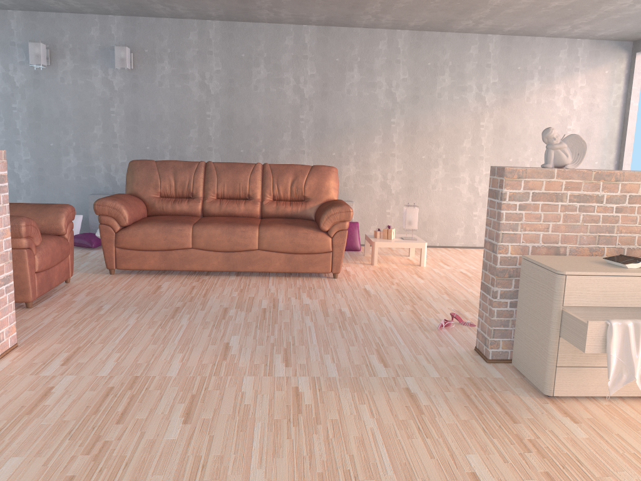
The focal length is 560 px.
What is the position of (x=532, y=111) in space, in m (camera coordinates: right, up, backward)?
(2.48, 1.50, -6.48)

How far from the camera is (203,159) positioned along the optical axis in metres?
6.32

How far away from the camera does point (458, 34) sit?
6.28 meters

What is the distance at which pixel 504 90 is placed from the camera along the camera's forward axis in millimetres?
6424

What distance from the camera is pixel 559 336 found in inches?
100

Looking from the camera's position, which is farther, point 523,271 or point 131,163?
point 131,163

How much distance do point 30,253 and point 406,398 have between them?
8.62 ft

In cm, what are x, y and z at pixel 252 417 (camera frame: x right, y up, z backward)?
(-28, -74, -232)

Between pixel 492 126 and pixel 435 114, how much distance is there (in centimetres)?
69

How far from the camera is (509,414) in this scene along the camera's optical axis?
2428mm

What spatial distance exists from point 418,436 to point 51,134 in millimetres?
5556

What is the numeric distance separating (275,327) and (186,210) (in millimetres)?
2169

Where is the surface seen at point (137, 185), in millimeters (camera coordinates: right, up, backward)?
(-1748, 523, -5300)

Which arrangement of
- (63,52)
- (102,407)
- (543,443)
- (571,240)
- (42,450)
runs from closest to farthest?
(42,450) → (543,443) → (102,407) → (571,240) → (63,52)

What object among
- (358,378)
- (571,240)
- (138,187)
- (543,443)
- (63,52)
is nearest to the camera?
(543,443)

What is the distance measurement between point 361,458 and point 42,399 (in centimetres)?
142

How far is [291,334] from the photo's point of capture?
3382 millimetres

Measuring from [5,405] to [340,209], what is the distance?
299cm

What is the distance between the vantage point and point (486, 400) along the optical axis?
101 inches

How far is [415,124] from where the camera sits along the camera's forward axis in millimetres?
6415

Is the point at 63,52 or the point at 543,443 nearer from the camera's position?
the point at 543,443

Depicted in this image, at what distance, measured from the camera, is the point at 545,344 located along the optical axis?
2600mm

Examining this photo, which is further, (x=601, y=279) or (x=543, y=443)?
(x=601, y=279)
